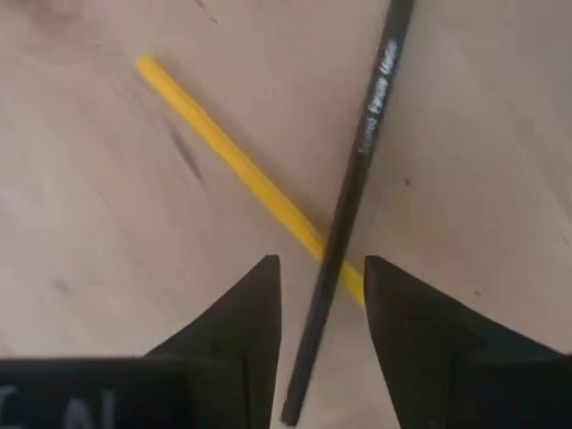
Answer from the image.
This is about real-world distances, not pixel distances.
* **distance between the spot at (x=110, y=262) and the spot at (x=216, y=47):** 99 mm
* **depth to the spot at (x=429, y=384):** 69 mm
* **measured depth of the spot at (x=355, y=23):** 128 mm
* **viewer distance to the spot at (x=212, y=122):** 144 mm
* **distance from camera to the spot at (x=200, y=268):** 156 mm
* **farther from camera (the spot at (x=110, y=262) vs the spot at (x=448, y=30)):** The spot at (x=110, y=262)
